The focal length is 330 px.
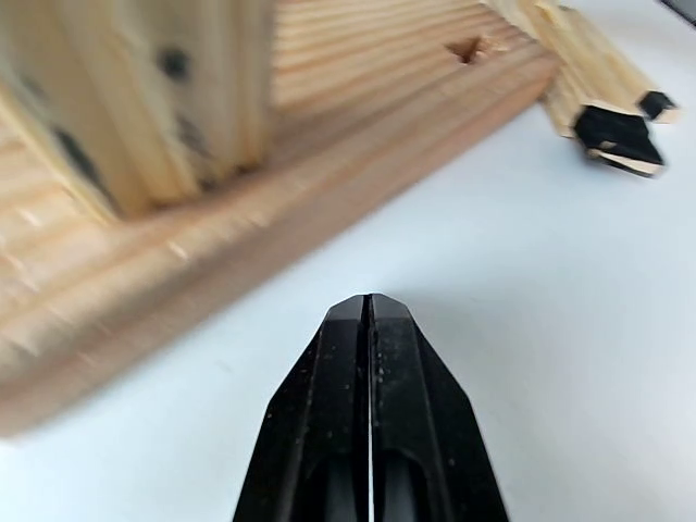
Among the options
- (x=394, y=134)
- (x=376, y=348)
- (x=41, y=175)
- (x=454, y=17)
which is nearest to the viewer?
(x=376, y=348)

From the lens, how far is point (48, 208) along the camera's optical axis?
0.085m

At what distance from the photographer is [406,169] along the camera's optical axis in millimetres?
129

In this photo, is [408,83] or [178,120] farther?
[408,83]

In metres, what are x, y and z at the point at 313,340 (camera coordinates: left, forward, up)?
(0.010, 0.072, -0.013)

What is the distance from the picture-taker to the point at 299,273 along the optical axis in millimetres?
113

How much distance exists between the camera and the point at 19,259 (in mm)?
77

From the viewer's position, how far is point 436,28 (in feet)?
0.550

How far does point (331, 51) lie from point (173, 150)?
0.089m

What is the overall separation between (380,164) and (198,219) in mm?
61

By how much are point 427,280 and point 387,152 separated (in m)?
0.047

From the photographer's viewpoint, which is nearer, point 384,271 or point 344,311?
point 344,311

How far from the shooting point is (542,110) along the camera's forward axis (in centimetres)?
19.9

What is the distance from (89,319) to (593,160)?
22.9 centimetres

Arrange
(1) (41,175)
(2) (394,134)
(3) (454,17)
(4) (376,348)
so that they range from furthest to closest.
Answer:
(3) (454,17) > (2) (394,134) > (1) (41,175) > (4) (376,348)

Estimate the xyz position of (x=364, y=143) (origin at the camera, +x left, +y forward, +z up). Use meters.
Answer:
(-0.002, 0.114, 0.048)

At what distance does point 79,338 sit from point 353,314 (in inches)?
2.49

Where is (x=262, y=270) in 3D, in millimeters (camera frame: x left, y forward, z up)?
(31, 105, 4)

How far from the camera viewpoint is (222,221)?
90mm

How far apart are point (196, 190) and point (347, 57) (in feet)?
0.291

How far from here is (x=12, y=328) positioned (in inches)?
2.74

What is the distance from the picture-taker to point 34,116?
2.41 inches

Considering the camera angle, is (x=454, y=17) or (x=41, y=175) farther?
(x=454, y=17)
